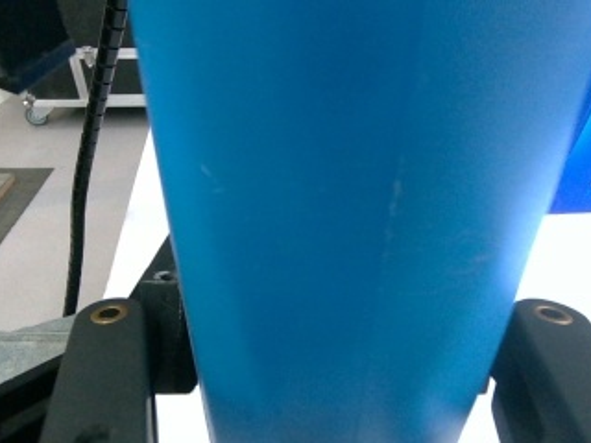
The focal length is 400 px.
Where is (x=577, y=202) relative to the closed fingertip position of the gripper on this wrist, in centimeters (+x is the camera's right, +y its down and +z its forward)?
(20.3, -2.0, 19.2)

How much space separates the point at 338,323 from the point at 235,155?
2.7 centimetres

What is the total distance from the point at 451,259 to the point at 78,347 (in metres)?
0.058

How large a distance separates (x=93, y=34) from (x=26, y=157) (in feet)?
1.900

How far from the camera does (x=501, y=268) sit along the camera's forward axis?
2.20 inches

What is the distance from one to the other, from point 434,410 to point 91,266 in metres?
1.265

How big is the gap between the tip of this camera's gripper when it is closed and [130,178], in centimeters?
158.2

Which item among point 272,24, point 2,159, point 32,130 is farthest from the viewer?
point 32,130

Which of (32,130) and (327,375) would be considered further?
(32,130)

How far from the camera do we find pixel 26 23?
58 millimetres

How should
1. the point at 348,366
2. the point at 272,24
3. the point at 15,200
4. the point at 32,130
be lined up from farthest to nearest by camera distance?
the point at 32,130, the point at 15,200, the point at 348,366, the point at 272,24

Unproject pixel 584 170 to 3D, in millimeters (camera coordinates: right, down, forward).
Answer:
(195, -34, 285)

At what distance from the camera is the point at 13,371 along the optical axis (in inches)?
10.68

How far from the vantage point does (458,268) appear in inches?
2.05

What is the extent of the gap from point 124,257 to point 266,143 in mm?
235

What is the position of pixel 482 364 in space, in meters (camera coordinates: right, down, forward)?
(0.031, 0.024, 0.069)

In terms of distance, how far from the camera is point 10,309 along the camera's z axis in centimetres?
100.6

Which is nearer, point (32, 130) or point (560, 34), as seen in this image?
point (560, 34)

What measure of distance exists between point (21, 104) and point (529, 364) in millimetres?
2496

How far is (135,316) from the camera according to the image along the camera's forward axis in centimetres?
7.2

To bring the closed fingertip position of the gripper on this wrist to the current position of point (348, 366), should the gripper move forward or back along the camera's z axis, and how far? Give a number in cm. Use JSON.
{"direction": "back", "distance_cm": 5.4}

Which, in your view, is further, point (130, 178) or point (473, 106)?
point (130, 178)

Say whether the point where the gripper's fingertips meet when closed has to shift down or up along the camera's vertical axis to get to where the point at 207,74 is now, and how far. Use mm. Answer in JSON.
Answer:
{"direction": "up", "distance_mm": 21}

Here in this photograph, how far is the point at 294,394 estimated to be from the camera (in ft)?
0.206

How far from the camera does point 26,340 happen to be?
0.967ft

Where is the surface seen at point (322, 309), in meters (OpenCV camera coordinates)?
(0.003, 0.012, 0.054)

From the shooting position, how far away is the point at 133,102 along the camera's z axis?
1818 mm
